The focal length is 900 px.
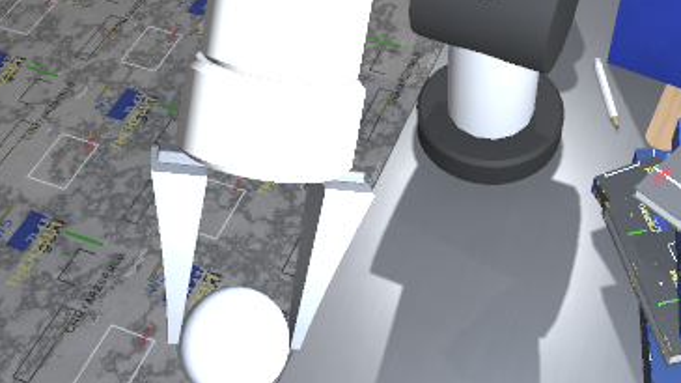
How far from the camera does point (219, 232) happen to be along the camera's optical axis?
65.85 inches

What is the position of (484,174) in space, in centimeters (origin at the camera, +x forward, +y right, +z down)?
(80.8, 13.0, -1.5)

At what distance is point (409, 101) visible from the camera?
1820 millimetres

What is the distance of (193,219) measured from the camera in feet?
1.370

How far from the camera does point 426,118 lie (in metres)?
0.831

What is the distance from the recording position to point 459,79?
0.769 meters

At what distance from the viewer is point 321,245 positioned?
17.17 inches

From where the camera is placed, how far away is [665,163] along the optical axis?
0.685m

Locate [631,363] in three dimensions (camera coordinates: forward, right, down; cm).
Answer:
(71.3, 23.1, 13.6)

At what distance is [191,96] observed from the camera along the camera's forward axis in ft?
1.321
